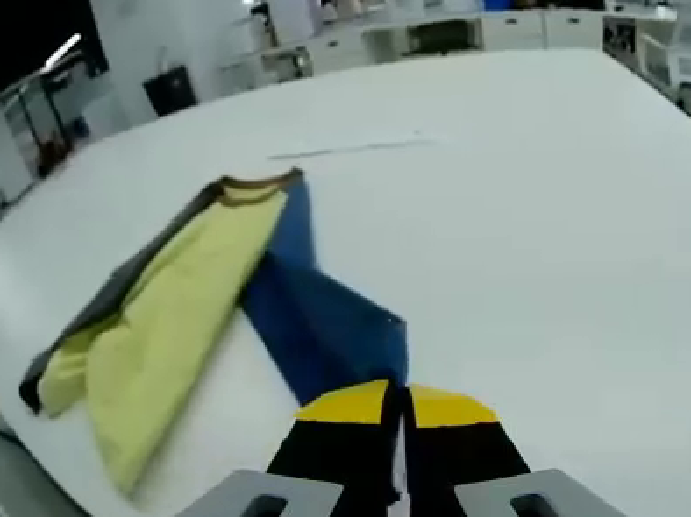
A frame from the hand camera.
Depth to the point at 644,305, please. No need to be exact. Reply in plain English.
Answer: About 21cm.
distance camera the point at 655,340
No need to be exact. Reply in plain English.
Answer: Depth: 19cm.
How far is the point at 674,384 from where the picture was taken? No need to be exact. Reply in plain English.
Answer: It's about 16cm away.
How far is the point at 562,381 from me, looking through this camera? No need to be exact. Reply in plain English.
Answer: Somewhere near 20cm.
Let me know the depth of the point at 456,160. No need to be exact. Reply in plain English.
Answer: 45cm, roughly.
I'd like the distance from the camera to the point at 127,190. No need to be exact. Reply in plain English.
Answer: I'd estimate 76cm.
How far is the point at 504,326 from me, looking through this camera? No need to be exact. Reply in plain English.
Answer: Maybe 25cm.
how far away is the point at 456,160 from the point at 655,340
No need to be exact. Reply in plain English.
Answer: It comes to 33cm.
